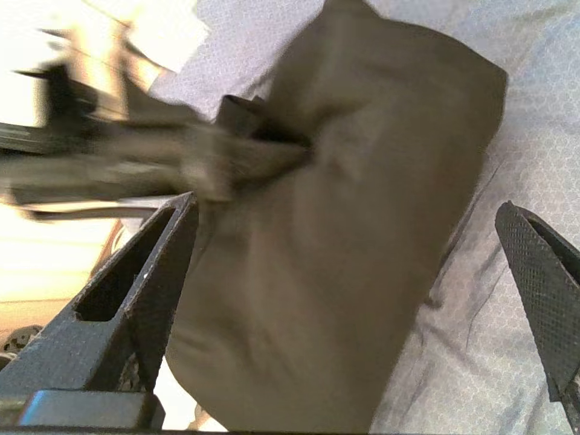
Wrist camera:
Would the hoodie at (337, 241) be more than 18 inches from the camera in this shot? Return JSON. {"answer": false}
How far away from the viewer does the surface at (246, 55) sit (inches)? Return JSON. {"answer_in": 17.1}
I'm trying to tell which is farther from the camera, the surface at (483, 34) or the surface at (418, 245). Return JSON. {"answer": "surface at (483, 34)"}
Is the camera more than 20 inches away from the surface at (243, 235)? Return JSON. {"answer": false}
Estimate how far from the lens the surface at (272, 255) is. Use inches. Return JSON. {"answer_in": 10.9}
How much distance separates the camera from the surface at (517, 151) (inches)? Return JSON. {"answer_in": 11.0}
